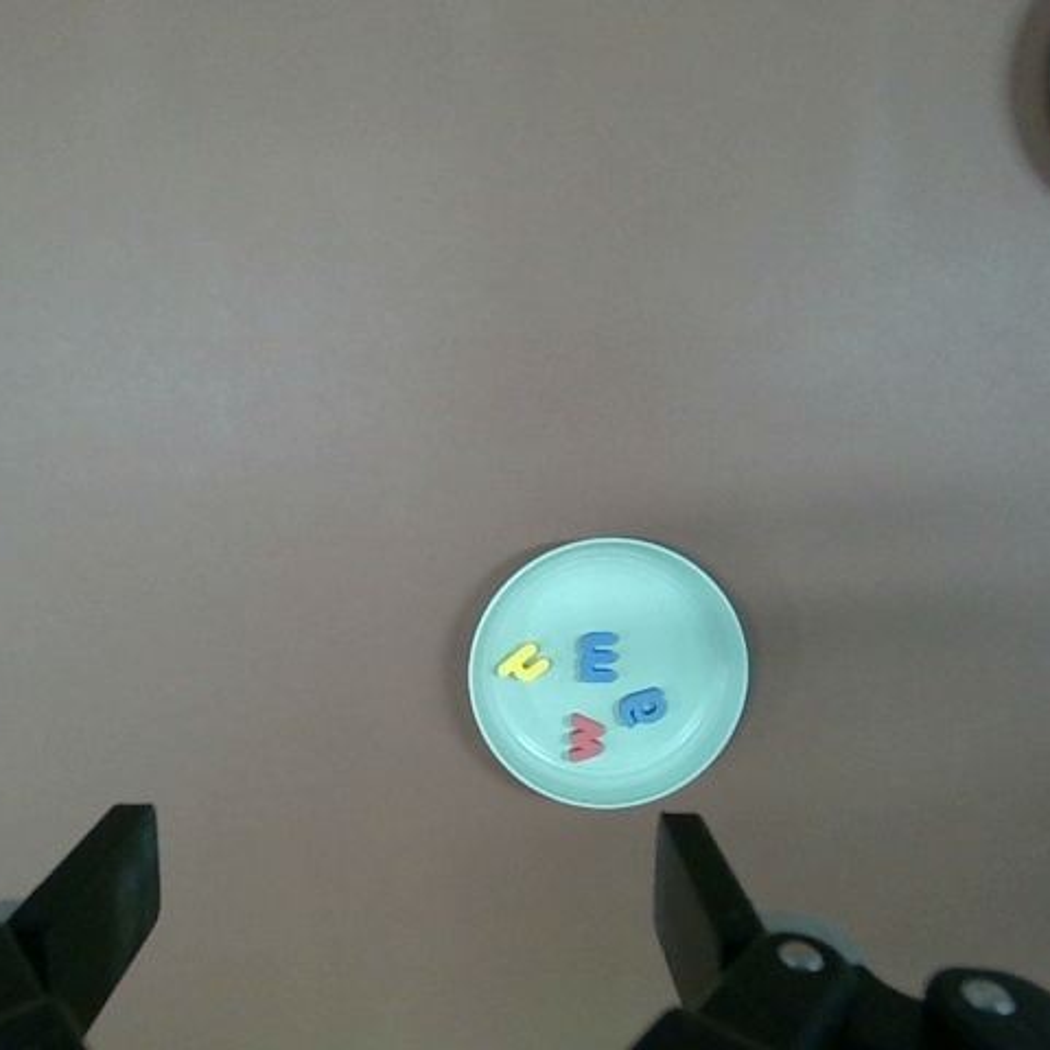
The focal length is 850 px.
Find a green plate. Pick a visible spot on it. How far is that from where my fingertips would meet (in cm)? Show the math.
Where the fingertips would meet: at (408, 855), depth ≈ 16.4 cm
Green plate: at (674, 602), depth ≈ 61.9 cm
Ahead = object depth - fingertip depth = 61.9 - 16.4 = 45.5 cm
Right of the fingertips ≈ 16.6 cm
Down from the fingertips ≈ -1.2 cm
Straight-line distance = sqrt(ahead^2 + right^2 + down^2) = sqrt(45.5^2 + 16.6^2 + (-1.2)^2) = 48.4 cm
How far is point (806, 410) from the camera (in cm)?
60.7
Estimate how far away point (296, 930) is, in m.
0.66
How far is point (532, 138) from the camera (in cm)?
58.5
